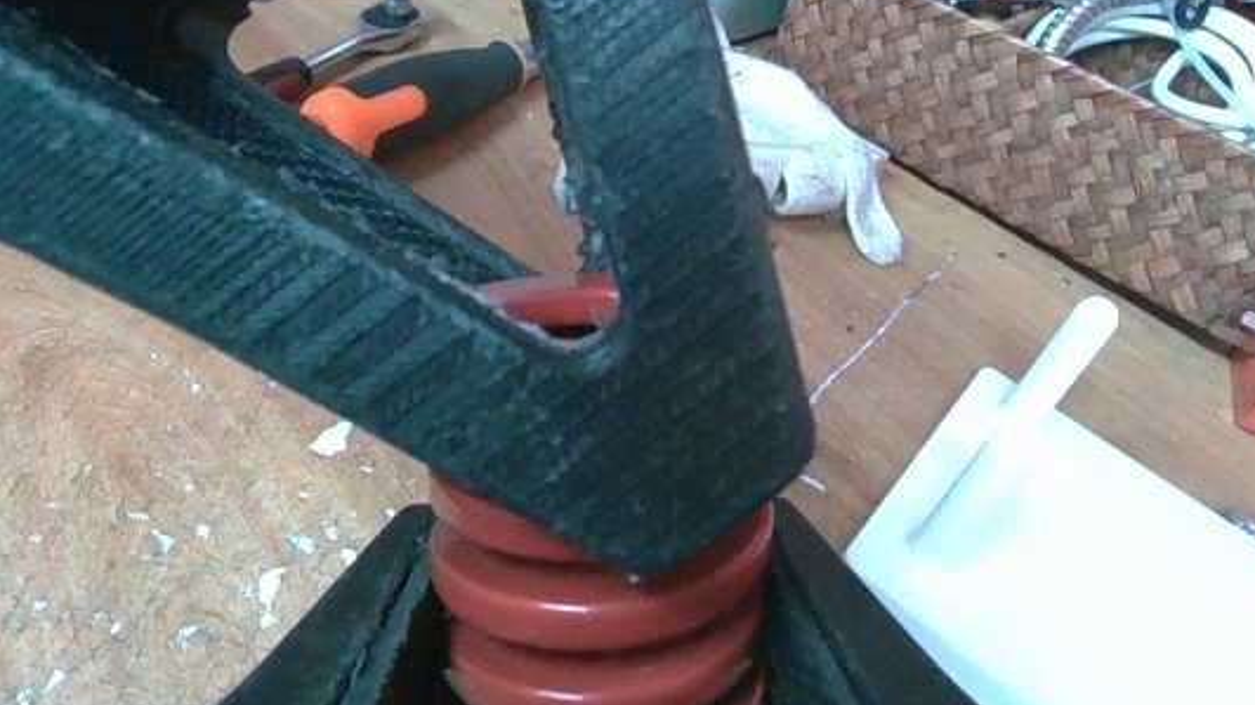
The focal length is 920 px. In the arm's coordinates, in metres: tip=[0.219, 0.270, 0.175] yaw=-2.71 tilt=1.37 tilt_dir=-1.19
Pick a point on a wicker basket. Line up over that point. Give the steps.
Wicker basket: pixel (1164, 208)
Spot straight below the gripper: below the image
Error right in the image ≈ 0.264 m
Error up in the image ≈ 0.258 m
Image right, in the arm's axes = (cos(yaw), sin(yaw)) = (cos(-2.71), sin(-2.71)) = (-0.908, -0.418)
Image up, in the arm's axes = (-sin(yaw), cos(yaw)) = (0.418, -0.908)
Move = error right × image right + error up × image up = 0.264 × (-0.908, -0.418) + 0.258 × (0.418, -0.908) = (-0.132, -0.345) m
Goal = tip + move = (0.219, 0.270) + (-0.132, -0.345) = (0.087, -0.075) m
Length of the move = √((-0.132)² + (-0.345)²) = 0.369 m
Already lined up (within 0.02 m)? 0.369 ≥ 0.02, so no
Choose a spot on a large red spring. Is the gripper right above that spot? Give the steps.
Large red spring: pixel (598, 682)
Spot straight below the gripper: below the image
Error right in the image ≈ -0.003 m
Error up in the image ≈ -0.022 m (as if seen from straight overhead; perspective puts the point's pixel above the landing spot)
Image right, in the arm's axes = (cos(yaw), sin(yaw)) = (cos(-2.71), sin(-2.71)) = (-0.908, -0.418)
Image up, in the arm's axes = (-sin(yaw), cos(yaw)) = (0.418, -0.908)
Move = error right × image right + error up × image up = -0.003 × (-0.908, -0.418) + (-0.022) × (0.418, -0.908) = (-0.006, 0.021) m
Goal = tip + move = (0.219, 0.270) + (-0.006, 0.021) = (0.213, 0.291) m
Length of the move = √((-0.006)² + 0.021²) = 0.022 m
Lined up (within 0.02 m)? 0.022 ≥ 0.02, so no
